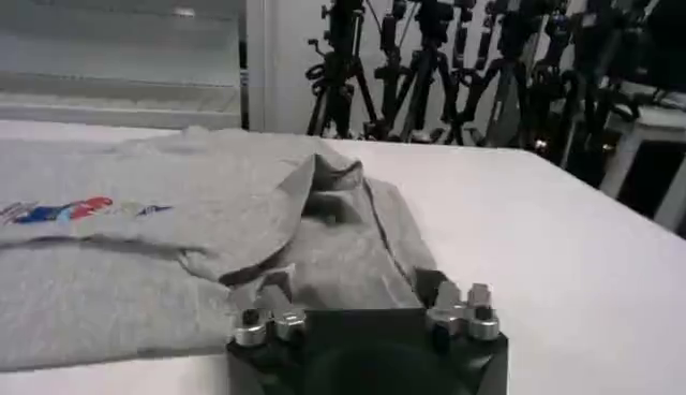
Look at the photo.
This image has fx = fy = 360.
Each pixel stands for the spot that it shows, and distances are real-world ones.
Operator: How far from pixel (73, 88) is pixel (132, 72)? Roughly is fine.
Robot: It comes to 19 cm.
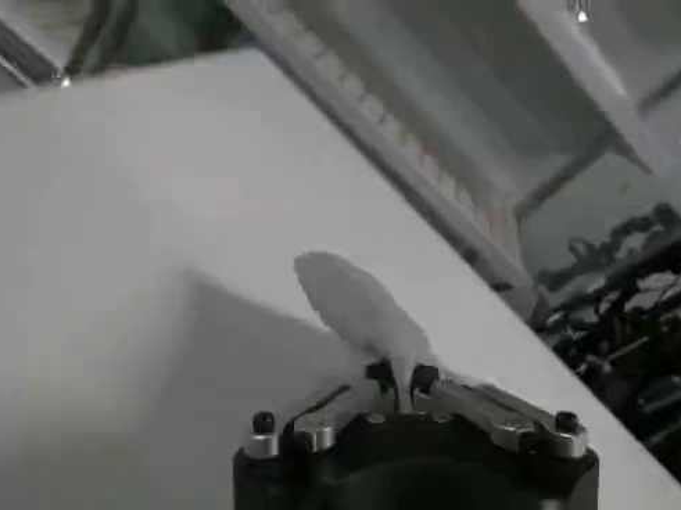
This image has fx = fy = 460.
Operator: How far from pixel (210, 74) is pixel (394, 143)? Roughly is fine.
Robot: It comes to 54 cm.
